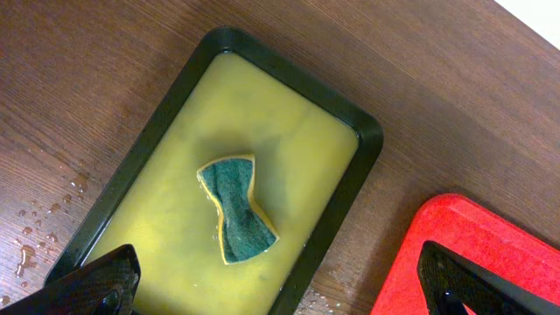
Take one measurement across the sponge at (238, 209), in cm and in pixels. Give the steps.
Actual size: about 9.1 cm
Endpoints: (222, 157), (253, 257)
Size in pixels = sqrt((253 - 222)^2 + (257 - 157)^2) = 105 px
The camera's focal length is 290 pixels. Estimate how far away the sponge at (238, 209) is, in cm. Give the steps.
Distance from the camera = focal length * actual size / size in pixels = 290 * 9.1 / 105 = 25.1 cm
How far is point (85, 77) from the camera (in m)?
0.259
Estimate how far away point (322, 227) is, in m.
0.278
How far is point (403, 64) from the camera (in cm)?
32.0
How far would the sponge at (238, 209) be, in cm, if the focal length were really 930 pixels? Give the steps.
Distance from the camera = focal length * actual size / size in pixels = 930 * 9.1 / 105 = 80.6 cm
